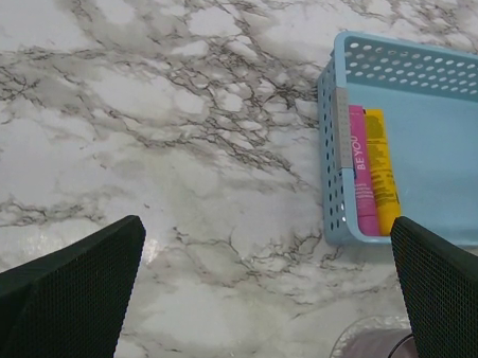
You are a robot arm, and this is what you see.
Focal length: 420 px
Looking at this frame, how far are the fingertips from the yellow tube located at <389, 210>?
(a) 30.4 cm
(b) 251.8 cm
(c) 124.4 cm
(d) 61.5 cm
(a) 30.4 cm
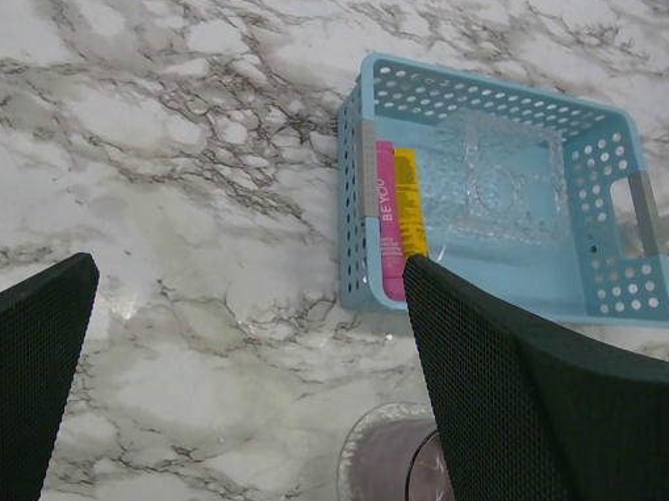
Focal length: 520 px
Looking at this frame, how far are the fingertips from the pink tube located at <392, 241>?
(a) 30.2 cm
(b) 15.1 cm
(a) 30.2 cm
